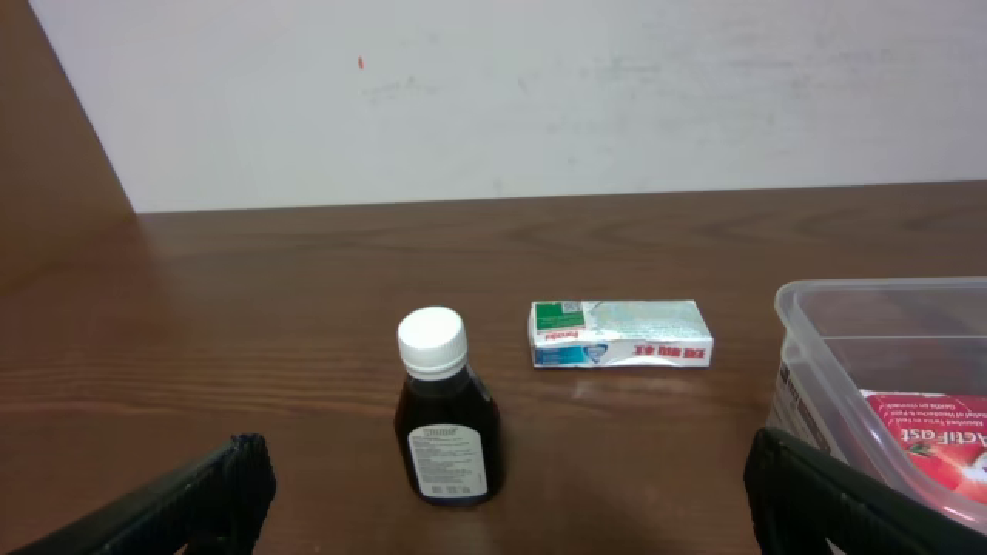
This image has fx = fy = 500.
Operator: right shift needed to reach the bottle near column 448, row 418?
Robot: Nope.
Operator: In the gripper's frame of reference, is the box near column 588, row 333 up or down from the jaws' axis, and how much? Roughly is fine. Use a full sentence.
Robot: The up/down offset of the box near column 588, row 333 from the tool axis, in the end effector's frame, is 0.11 m down.
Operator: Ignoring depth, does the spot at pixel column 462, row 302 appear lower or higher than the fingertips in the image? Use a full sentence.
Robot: In the image, the spot at pixel column 462, row 302 appears higher than the fingertips.
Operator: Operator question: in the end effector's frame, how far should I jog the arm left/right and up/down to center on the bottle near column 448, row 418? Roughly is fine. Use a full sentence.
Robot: The sideways and vertical offset from the gripper's axis to the bottle near column 448, row 418 is 0.02 m to the left and 0.09 m down.
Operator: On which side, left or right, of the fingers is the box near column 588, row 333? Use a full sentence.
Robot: The side of the gripper that the box near column 588, row 333 is on is the right.
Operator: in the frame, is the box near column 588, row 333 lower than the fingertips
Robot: Nope.
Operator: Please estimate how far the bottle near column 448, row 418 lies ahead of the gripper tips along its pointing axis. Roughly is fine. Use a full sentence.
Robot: Depth-wise, along the approach, the bottle near column 448, row 418 lies in front of the fingers by 0.11 m.
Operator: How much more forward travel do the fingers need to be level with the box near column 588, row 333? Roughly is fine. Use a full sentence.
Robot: Ignoring sideways offset, the box near column 588, row 333 is ahead of the fingertips along the tool axis by 0.21 m.
